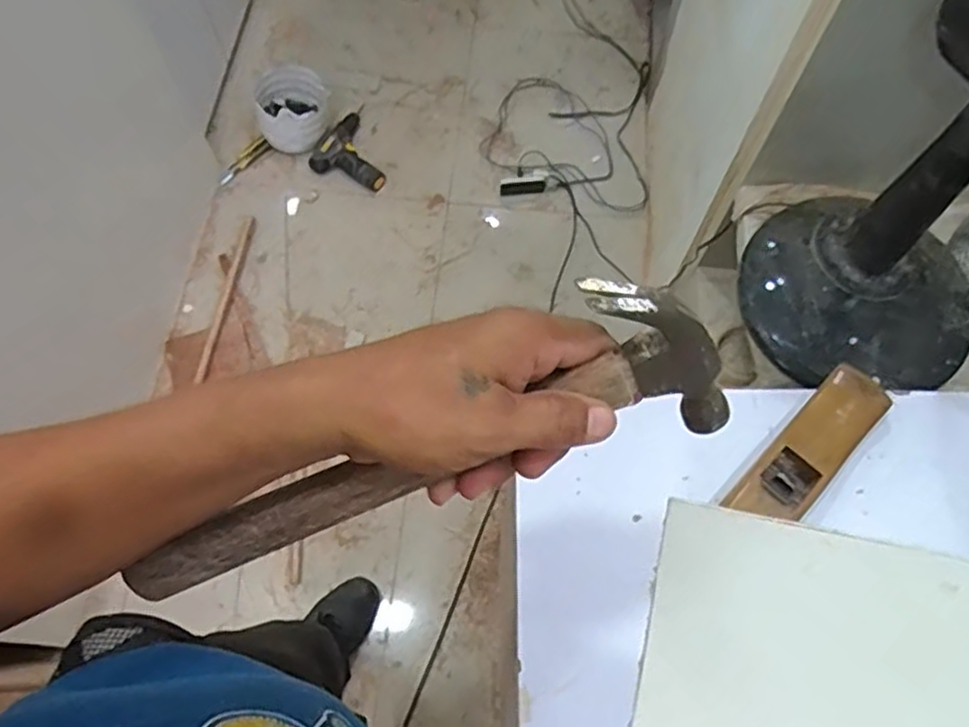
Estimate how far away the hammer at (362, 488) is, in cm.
33.9
